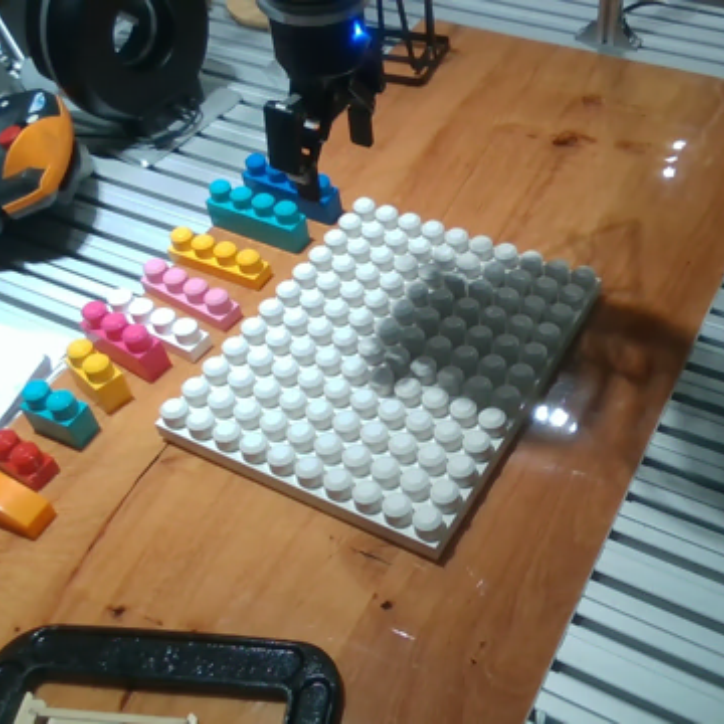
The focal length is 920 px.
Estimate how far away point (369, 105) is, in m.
0.82
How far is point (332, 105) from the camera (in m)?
0.75
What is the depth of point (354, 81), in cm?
77.3
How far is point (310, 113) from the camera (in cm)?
75.1
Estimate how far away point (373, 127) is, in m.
0.84
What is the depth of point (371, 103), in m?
0.82
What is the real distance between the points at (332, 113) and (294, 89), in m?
0.04
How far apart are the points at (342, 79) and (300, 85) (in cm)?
4.8
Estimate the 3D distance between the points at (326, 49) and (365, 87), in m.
0.09
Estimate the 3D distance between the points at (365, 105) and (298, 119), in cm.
11.9
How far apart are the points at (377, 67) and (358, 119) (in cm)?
5.2
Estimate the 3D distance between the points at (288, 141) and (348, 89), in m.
0.08
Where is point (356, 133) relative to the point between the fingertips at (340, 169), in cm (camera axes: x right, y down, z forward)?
1.2, -3.8, 2.0
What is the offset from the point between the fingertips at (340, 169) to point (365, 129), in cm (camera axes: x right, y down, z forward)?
2.0, -4.0, 1.2
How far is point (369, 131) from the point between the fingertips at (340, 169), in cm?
4.6
